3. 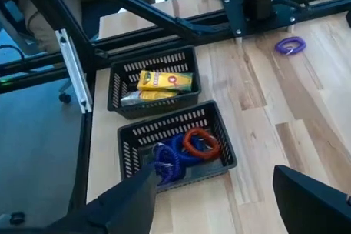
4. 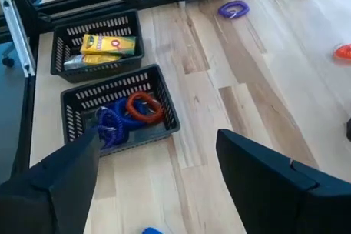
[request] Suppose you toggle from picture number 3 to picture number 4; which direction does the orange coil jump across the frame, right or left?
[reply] left
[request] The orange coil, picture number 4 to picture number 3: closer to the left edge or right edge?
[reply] right edge
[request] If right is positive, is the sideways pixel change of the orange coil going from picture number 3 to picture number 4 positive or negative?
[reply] negative
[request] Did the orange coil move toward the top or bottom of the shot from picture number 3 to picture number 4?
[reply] top
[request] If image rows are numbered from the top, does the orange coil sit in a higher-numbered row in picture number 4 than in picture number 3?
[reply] no
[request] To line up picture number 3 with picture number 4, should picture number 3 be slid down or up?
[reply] up
